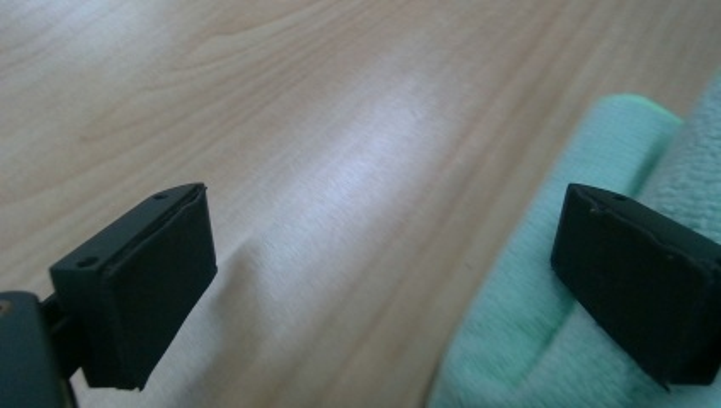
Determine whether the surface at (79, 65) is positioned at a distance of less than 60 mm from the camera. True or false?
false
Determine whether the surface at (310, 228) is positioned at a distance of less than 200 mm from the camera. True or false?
true
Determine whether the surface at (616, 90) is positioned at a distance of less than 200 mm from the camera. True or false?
true
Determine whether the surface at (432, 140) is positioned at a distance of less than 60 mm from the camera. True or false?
false
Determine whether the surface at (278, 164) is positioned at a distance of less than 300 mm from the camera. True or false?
true
